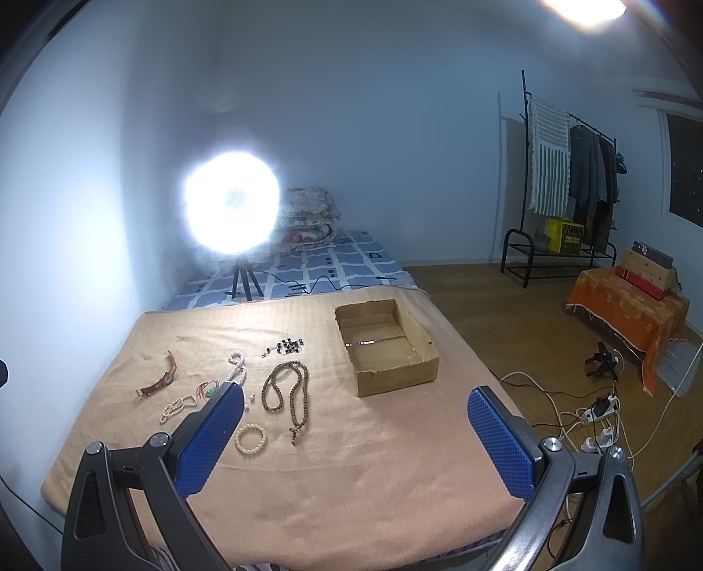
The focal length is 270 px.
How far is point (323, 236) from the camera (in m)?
1.419
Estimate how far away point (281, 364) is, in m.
0.572
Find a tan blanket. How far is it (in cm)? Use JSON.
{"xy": [386, 480], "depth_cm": 33.1}
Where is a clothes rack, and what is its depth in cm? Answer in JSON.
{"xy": [548, 270], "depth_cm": 203.0}
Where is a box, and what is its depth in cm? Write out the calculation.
Location: (391, 352)
Endpoints: (347, 352), (426, 334)
Apparent size = √((426 - 347)² + (352 - 334)²) = 81 px
Physical size ≈ 18.1 cm
Distance from the camera = focal length × physical size / apparent size = 270 × 18.1 / 81 = 60.3 cm
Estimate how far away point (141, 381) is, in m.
0.489
